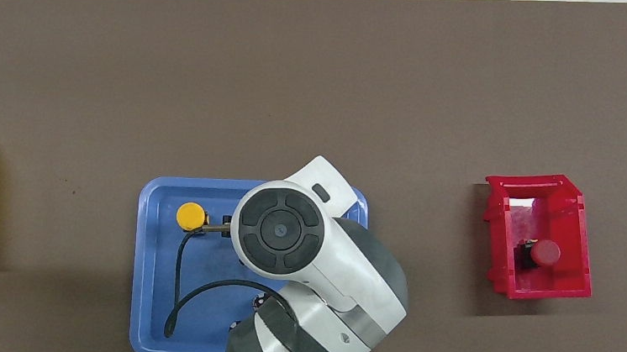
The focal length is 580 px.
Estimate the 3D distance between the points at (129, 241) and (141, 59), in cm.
28.4
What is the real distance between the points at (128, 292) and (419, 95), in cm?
53.3
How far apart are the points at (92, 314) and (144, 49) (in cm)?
41.3
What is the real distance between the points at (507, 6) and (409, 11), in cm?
15.2
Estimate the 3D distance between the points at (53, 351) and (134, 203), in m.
0.247
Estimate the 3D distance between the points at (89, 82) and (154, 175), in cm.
17.9
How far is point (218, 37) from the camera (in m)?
0.893
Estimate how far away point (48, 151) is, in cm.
87.5
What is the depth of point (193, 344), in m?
0.838
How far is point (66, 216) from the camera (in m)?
0.866
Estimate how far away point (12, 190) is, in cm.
85.8
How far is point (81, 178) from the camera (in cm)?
87.6
